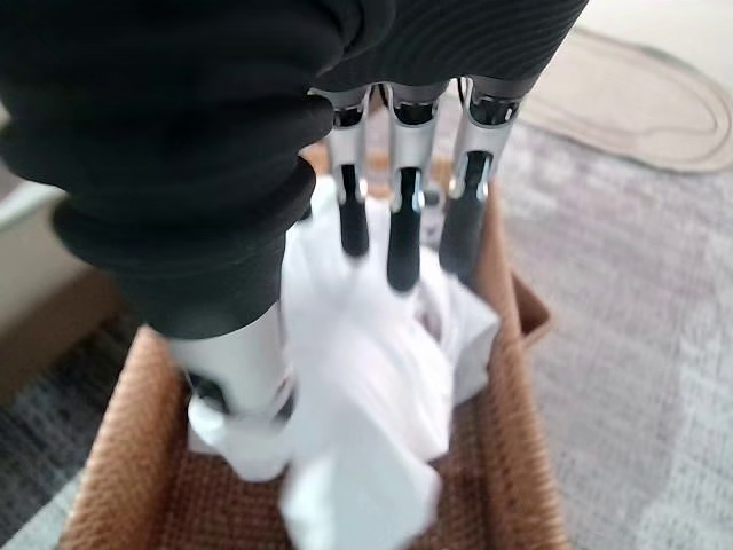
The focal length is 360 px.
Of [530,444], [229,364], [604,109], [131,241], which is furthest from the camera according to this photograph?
[604,109]

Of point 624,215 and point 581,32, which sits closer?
point 624,215

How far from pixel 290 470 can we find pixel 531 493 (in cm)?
15.4

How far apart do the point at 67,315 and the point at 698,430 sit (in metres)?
0.731

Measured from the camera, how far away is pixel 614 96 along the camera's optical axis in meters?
0.839

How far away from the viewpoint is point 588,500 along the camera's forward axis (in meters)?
0.425

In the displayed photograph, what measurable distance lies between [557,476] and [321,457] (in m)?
0.354

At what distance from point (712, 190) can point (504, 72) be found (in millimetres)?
902

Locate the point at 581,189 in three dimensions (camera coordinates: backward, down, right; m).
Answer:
(-0.679, -0.191, 0.428)

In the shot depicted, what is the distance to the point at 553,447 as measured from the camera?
17.72 inches

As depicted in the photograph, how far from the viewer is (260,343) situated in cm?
11.0

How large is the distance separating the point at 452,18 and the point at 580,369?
53.9cm

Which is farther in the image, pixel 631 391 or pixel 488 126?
pixel 631 391

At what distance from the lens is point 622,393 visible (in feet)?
1.606

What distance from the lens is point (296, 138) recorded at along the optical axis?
2.41 inches

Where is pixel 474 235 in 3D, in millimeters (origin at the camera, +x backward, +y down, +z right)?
(-179, -28, 61)

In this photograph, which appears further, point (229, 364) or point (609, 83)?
point (609, 83)

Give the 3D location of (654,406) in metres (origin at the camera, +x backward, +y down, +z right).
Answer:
(-0.484, 0.151, 0.404)

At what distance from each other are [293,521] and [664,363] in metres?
0.563

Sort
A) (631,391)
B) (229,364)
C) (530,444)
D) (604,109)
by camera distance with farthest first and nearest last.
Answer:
1. (604,109)
2. (631,391)
3. (530,444)
4. (229,364)

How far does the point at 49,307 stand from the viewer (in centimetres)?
29.1

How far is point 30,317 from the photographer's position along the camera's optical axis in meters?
0.282

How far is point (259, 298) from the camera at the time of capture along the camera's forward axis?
82 millimetres
